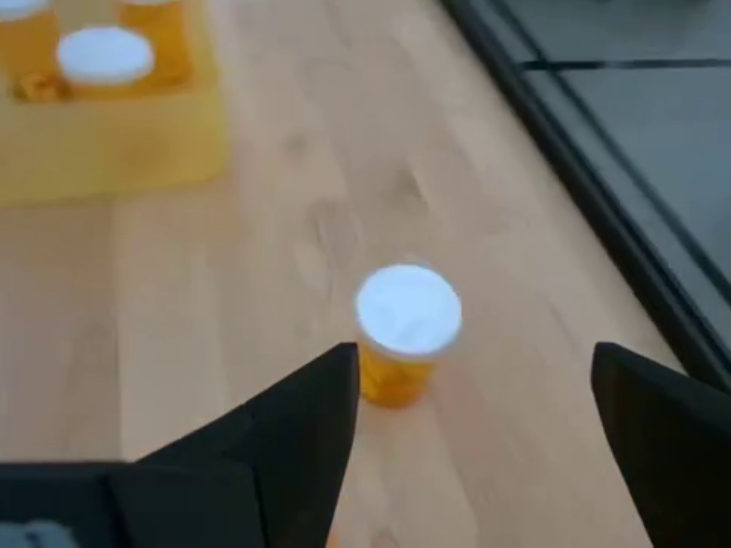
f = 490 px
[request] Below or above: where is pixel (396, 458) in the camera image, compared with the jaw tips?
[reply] below
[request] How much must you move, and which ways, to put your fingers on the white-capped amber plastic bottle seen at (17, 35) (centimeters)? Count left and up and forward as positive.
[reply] 24.9, 8.7, 21.8
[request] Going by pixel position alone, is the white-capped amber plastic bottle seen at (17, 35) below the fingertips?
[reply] no
